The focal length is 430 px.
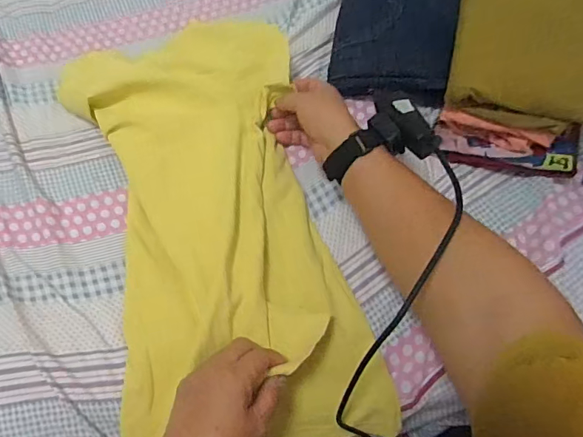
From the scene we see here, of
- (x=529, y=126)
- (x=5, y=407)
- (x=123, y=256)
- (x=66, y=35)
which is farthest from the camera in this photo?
(x=66, y=35)

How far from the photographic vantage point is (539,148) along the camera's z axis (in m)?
0.516

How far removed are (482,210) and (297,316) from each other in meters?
0.251

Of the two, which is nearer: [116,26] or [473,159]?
[473,159]

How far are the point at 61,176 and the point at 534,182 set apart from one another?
540 mm

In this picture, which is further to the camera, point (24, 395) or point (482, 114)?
point (482, 114)

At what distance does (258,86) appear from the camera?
0.522m

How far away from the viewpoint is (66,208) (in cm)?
47.3

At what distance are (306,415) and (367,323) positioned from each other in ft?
0.354

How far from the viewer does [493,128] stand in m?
0.513

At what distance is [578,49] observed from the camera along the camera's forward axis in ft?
1.644

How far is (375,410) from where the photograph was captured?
422 millimetres

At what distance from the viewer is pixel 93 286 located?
433mm

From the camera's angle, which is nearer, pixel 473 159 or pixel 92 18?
pixel 473 159

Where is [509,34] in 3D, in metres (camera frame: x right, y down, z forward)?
(0.220, -0.187, 0.510)

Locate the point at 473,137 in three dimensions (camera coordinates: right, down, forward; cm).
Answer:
(19.7, -8.7, 53.2)

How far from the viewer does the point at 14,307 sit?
0.400m

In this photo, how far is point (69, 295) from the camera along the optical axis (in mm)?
424

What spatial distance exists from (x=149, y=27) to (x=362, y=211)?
0.427 meters

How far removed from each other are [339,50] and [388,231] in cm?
29.8

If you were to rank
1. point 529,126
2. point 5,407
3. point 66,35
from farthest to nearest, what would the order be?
point 66,35 → point 529,126 → point 5,407

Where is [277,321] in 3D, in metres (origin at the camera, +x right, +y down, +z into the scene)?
(-0.015, 0.102, 0.422)

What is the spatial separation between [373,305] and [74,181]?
370mm
